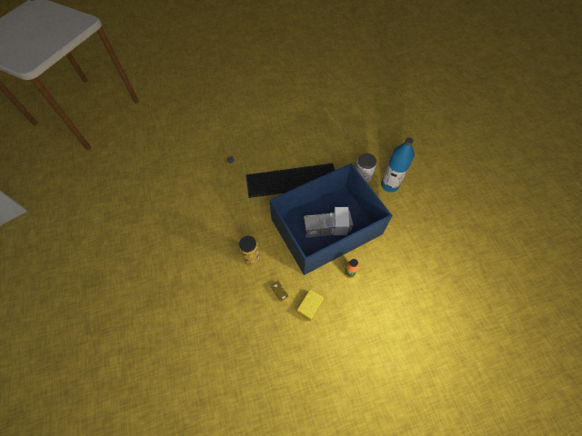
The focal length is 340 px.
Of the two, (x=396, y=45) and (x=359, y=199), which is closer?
(x=359, y=199)

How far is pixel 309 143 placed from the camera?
1755 mm

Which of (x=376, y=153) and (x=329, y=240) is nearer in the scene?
(x=329, y=240)

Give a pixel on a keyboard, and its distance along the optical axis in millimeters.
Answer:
[284, 179], 1630 millimeters

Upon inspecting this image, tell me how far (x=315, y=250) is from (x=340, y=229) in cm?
14.2

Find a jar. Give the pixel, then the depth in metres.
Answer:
(366, 166), 1.523 metres

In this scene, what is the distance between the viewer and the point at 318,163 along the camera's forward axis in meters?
1.692

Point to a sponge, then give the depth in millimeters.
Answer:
(310, 304), 1310 millimeters

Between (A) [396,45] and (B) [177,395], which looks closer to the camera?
(B) [177,395]

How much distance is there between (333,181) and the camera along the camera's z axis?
4.973 feet

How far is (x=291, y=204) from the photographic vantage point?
4.920 ft

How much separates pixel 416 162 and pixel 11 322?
1889 mm

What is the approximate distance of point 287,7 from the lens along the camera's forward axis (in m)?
2.353

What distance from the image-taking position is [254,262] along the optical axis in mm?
1408

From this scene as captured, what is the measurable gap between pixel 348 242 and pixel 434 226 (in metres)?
0.450

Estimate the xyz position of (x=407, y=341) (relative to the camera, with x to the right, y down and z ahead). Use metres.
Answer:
(0.442, 0.466, 1.282)

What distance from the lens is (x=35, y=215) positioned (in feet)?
5.099

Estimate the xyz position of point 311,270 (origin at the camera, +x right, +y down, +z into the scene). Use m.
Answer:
(0.085, 0.216, 1.403)

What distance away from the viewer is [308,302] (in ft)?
4.308

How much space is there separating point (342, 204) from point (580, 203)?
1.105 m

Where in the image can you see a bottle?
[398,166]
